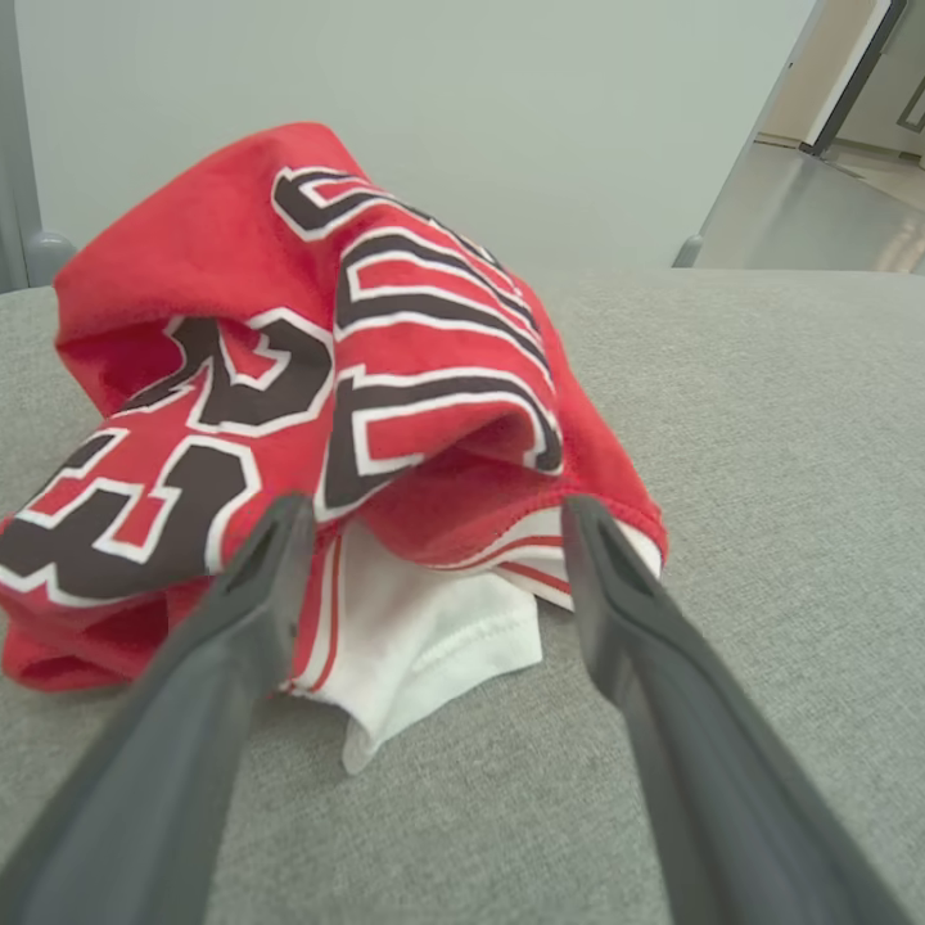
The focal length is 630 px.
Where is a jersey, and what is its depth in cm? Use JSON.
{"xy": [312, 387], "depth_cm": 14.0}
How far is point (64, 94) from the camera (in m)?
0.50
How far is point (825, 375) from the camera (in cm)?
38.0
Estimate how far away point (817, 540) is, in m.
0.26
